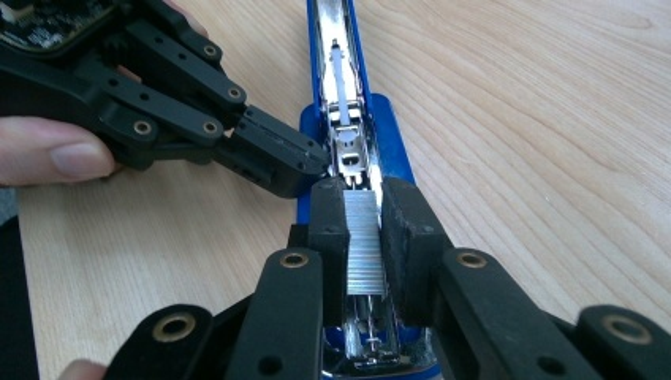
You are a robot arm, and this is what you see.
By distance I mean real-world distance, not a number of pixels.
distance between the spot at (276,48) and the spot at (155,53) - 4in
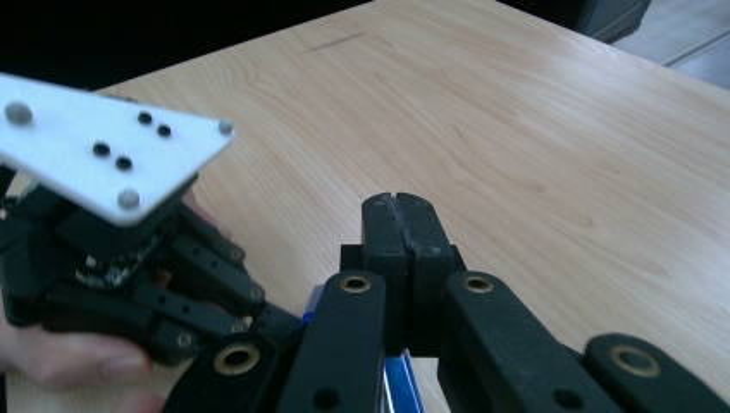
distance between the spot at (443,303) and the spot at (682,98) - 17in
